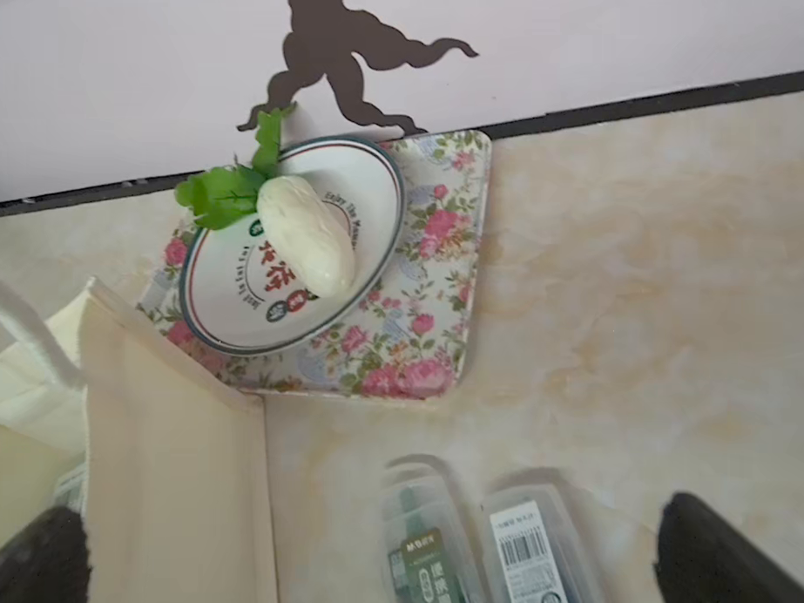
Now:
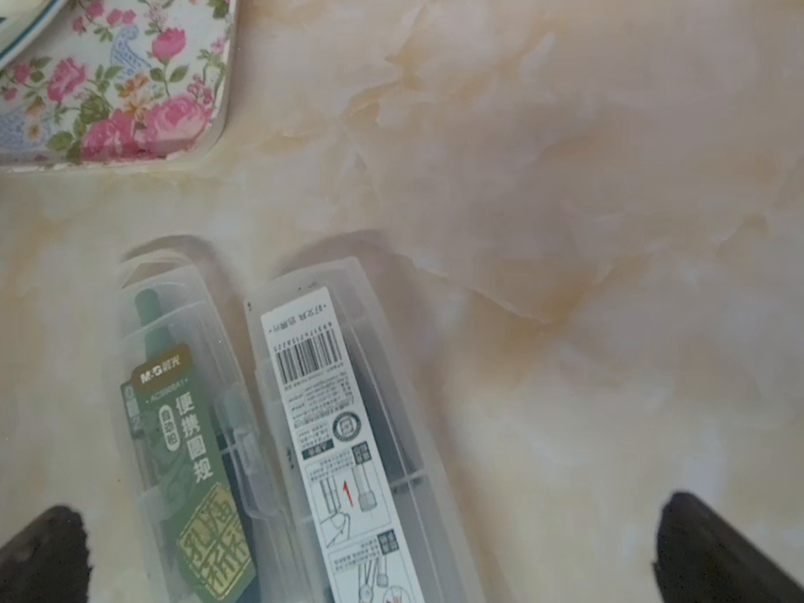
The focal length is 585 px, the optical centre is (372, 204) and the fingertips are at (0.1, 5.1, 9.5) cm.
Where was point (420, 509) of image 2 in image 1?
out of view
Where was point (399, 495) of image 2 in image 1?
out of view
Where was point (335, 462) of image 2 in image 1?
out of view
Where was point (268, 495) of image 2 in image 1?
out of view
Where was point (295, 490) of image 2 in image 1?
out of view
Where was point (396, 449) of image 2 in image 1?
out of view
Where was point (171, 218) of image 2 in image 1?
[420, 441]
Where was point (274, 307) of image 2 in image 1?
[499, 510]
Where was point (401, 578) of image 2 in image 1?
out of view
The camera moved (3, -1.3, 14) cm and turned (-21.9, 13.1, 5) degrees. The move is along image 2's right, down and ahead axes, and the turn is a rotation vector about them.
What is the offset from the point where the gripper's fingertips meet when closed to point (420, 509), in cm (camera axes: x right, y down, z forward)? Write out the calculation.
Same point in image 1: out of view, so can't triangulate
Depth by eye ≈ 17.0 cm
Right of the camera ≈ 1.4 cm
Down from the camera ≈ 8.3 cm
Offset = (right, down, depth) - fingertips = (1.4, 8.3, 17.0) - (0.1, 5.1, 9.5) = (1.3, 3.2, 7.5) cm
Between the fingers? no
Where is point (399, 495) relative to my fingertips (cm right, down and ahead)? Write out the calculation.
Same point in image 1: out of view, so can't triangulate
Depth by eye ≈ 17.0 cm
Right of the camera ≈ 0.8 cm
Down from the camera ≈ 7.9 cm
Offset = (right, down, depth) - fingertips = (0.8, 7.9, 17.0) - (0.1, 5.1, 9.5) = (0.7, 2.8, 7.5) cm
Between the fingers? no
